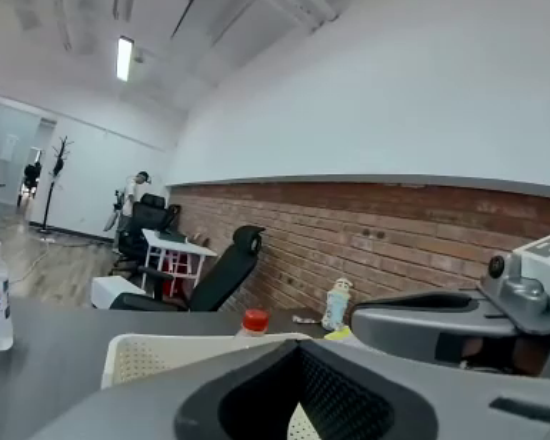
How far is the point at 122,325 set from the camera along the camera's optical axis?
48.0 cm

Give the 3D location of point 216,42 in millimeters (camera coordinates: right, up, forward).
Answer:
(-770, 2247, 2308)

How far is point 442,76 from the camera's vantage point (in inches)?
26.01

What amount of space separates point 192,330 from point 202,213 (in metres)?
2.119

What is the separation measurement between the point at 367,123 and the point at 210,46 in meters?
2.680

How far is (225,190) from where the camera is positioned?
2195 millimetres

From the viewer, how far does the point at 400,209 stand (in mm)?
832

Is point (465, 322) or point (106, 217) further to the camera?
point (106, 217)

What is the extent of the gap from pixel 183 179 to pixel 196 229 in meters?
0.968

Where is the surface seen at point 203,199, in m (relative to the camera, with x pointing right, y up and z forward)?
(-0.886, 0.261, 2.642)

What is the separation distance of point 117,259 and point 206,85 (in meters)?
3.161

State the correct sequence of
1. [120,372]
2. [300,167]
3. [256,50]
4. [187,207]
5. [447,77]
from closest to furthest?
[120,372] < [447,77] < [300,167] < [256,50] < [187,207]

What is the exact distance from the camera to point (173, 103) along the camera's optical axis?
4.188 m

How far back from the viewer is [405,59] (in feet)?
2.659

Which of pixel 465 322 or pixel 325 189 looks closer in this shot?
pixel 465 322

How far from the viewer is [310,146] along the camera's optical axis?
45.62 inches

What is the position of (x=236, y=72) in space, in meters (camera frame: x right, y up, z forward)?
(-0.555, 2.039, 2.692)

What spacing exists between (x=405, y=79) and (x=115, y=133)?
4.778 metres

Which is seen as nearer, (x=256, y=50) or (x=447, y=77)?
(x=447, y=77)

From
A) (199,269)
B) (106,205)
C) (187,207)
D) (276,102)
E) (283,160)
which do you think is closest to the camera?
(283,160)

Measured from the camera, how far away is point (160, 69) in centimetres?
307.3

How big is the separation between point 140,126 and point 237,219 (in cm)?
368.7

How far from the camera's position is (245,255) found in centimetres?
122.9
